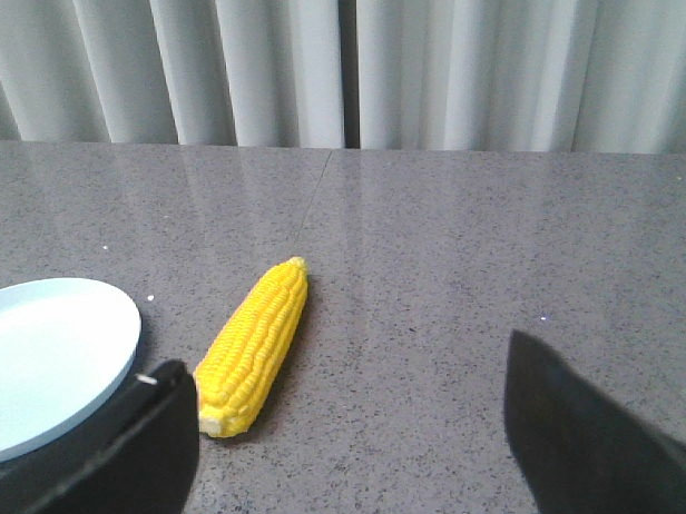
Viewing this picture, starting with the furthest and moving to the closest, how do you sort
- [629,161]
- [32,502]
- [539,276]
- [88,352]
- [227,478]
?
[629,161], [539,276], [88,352], [227,478], [32,502]

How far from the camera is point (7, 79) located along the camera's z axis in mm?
771

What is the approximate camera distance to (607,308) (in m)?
0.456

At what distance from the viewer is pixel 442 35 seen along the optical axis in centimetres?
66.5

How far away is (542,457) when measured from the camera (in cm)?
10.0

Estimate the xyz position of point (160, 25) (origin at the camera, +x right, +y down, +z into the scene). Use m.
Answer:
(-0.231, -0.295, 0.695)

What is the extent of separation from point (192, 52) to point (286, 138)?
17.0 cm

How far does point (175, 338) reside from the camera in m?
0.446

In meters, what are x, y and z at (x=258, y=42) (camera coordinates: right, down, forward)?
(-0.110, -0.281, 0.716)

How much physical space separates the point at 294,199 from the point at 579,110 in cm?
38.8

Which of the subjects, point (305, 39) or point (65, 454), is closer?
point (65, 454)

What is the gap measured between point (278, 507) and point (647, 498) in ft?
0.948

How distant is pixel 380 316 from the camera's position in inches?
18.05

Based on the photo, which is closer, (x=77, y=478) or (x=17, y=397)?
(x=77, y=478)

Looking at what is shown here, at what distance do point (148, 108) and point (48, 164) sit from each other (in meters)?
0.155

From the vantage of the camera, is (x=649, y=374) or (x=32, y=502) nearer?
(x=32, y=502)

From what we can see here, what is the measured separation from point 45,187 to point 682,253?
71.5 cm

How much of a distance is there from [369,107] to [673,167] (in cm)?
38.3

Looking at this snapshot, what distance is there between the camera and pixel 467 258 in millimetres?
524

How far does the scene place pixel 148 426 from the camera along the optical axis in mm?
92

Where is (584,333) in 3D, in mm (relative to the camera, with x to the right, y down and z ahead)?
(189, 60, 433)

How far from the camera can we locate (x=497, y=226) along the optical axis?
570 millimetres

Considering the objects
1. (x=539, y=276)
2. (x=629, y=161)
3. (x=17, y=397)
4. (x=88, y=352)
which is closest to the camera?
(x=17, y=397)
